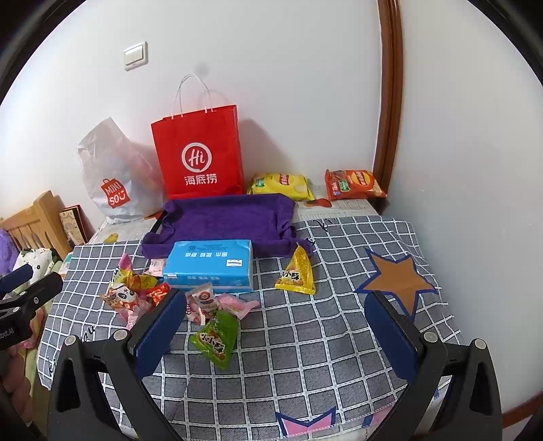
How far from the camera would you say the green packet at pixel (217,339) is? Use mm. Answer in JSON.
Answer:
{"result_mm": 250}
How far from the camera would you say the yellow triangular packet at pixel (297,276) is? Use mm. Answer in JSON.
Answer:
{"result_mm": 350}
How far from the camera would you say the spot at pixel (235,165) is? Use mm. Answer in JSON.
Answer:
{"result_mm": 516}
How far from the camera would you say the spot at pixel (445,170) is? Use mm. Answer in JSON.
Answer:
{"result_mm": 375}
